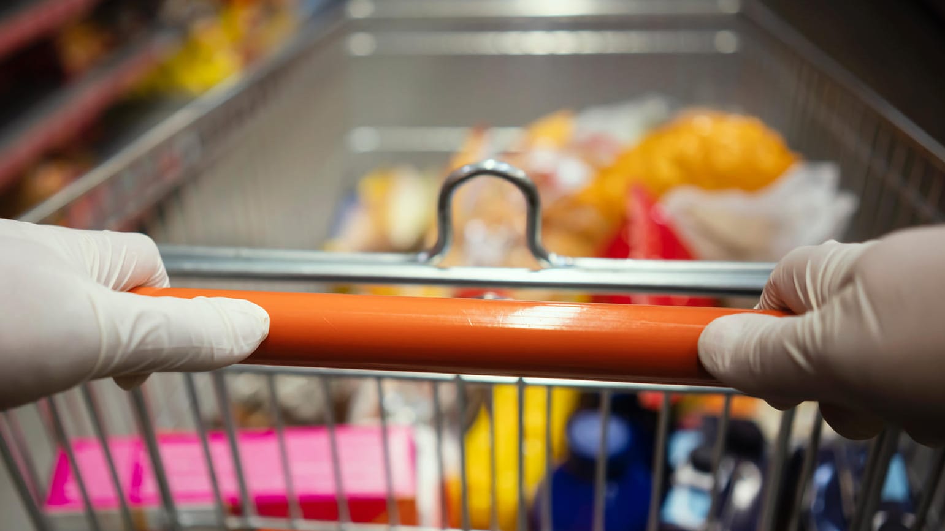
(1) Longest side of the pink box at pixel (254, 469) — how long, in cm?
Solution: 26.0 cm.
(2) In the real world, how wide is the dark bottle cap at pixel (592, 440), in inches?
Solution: 1.9 in.
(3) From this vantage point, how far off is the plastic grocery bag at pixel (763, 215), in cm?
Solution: 75.5 cm.
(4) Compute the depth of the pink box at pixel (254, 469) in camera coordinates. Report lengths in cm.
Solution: 60.9 cm.
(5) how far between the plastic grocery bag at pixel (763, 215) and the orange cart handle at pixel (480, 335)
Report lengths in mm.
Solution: 436 mm.
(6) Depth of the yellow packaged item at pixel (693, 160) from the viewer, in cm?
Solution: 84.4 cm.
